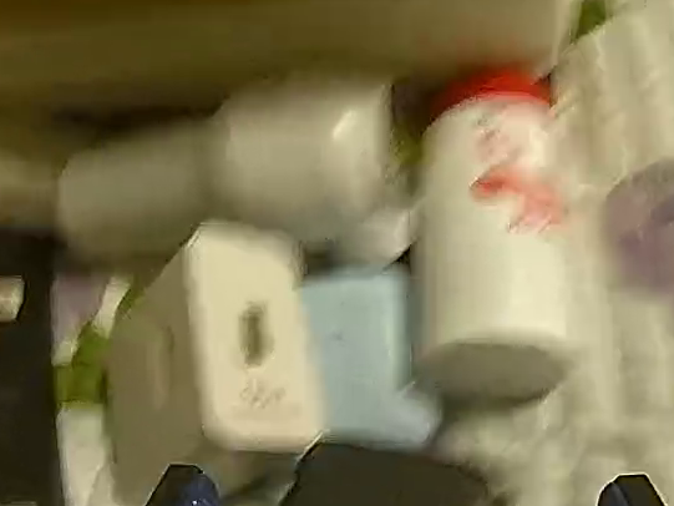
Find a red-capped white bottle and give the pixel.
(498, 246)
